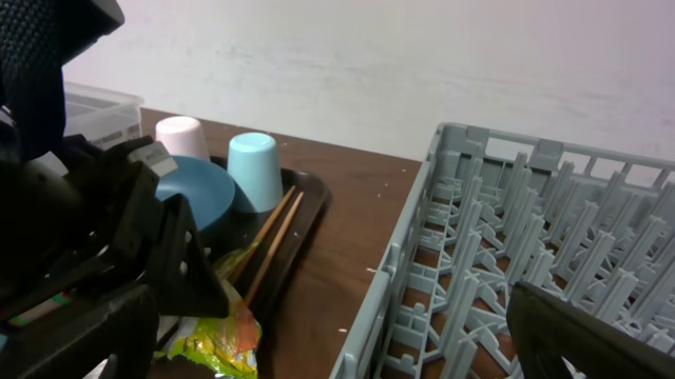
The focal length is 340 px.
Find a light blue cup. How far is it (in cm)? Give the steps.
Pixel: (254, 168)
Edges: (249, 132), (259, 212)
Span in pixels = sqrt((259 - 249)**2 + (212 - 132)**2) = 81 px
Real span ~ 10.0 cm
Distance from the camera = focal length * real span / span in pixels = 340 * 10.0 / 81 = 42.0 cm
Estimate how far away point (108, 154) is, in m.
0.192
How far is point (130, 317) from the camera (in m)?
0.078
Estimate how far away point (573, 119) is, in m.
0.512
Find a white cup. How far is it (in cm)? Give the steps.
Pixel: (179, 131)
Edges: (180, 154), (187, 117)
Span in pixels = sqrt((187 - 180)**2 + (154 - 117)**2) = 38 px
Real span ~ 5.2 cm
Distance from the camera = focal length * real span / span in pixels = 340 * 5.2 / 38 = 46.5 cm
